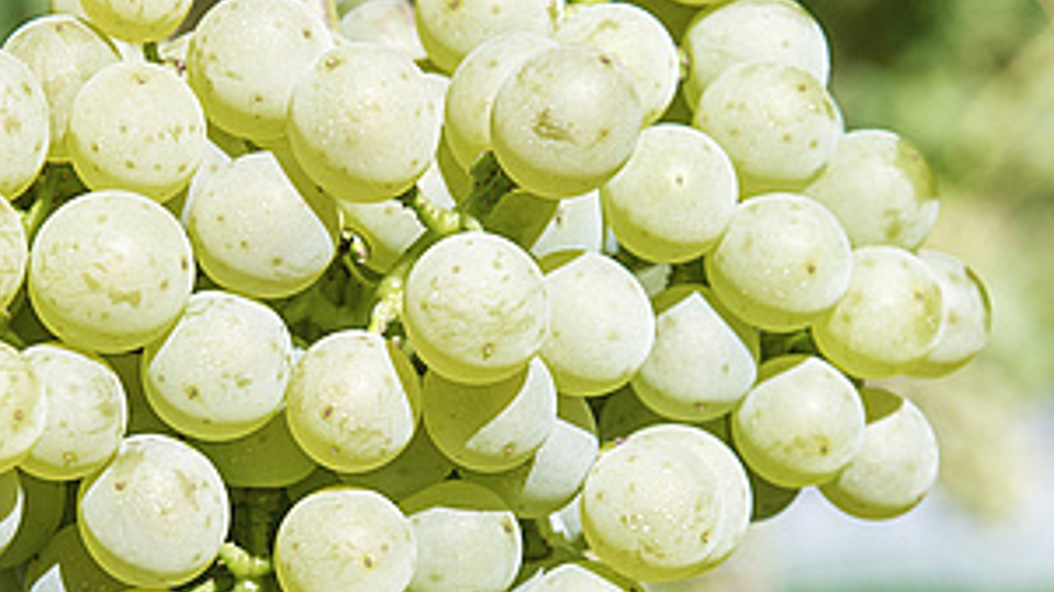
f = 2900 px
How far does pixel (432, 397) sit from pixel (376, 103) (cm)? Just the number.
3
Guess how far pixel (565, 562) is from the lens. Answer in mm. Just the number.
276
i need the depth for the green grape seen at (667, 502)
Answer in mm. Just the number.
264
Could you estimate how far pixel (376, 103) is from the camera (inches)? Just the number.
10
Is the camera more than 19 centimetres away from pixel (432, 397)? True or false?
true
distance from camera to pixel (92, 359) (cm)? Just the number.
26
